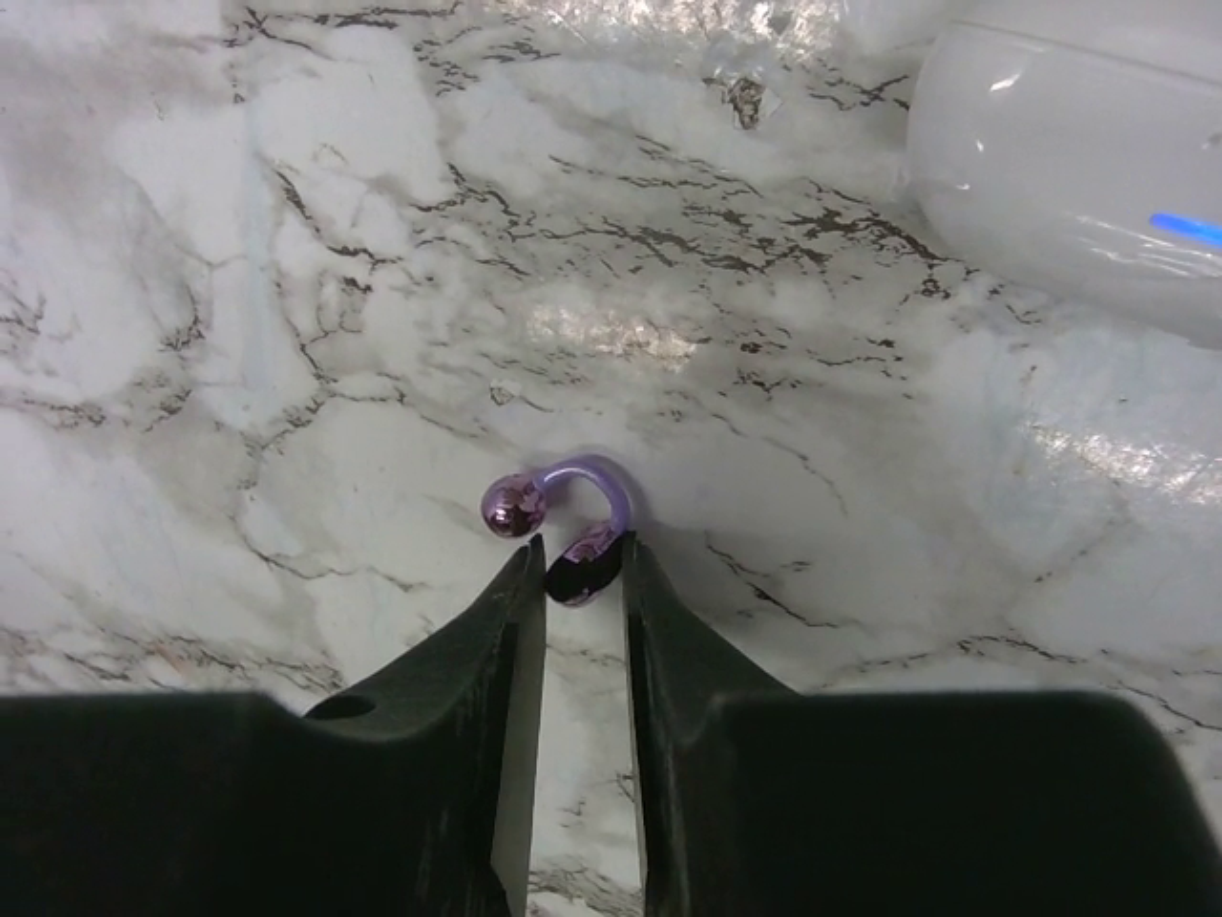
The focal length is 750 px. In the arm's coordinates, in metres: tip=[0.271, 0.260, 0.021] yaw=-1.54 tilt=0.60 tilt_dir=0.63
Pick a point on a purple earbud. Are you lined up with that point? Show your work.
Purple earbud: pixel (583, 572)
Going straight down, the gripper lands at: (585, 561)
Error right in the picture ≈ 0.000 m
Error up in the picture ≈ -0.001 m
Picture right, in the arm's axes = (cos(yaw), sin(yaw)) = (cos(-1.54), sin(-1.54)) = (0.031, -1.000)
Picture up, in the arm's axes = (-sin(yaw), cos(yaw)) = (1.000, 0.031)
Move = error right · picture right + error up · picture up = 0.000 · (0.031, -1.000) + (-0.001) · (1.000, 0.031) = (-0.001, 0.000) m
Target = tip + move = (0.271, 0.260) + (-0.001, 0.000) = (0.270, 0.260) m
Length of the move = √((-0.001)² + 0.000²) = 0.001 m
Lined up (within 0.02 m)? 0.001 < 0.02, so yes
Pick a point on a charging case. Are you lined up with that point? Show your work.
Charging case: pixel (1066, 119)
Going straight down, the gripper lands at: (585, 561)
Error right in the picture ≈ 0.067 m
Error up in the picture ≈ 0.078 m
Picture right, in the arm's axes = (cos(yaw), sin(yaw)) = (cos(-1.54), sin(-1.54)) = (0.031, -1.000)
Picture up, in the arm's axes = (-sin(yaw), cos(yaw)) = (1.000, 0.031)
Move = error right · picture right + error up · picture up = 0.067 · (0.031, -1.000) + 0.078 · (1.000, 0.031) = (0.080, -0.065) m
Target = tip + move = (0.271, 0.260) + (0.080, -0.065) = (0.351, 0.195) m
Length of the move = √(0.080² + (-0.065)²) = 0.103 m
Lined up (within 0.02 m)? 0.103 ≥ 0.02, so no
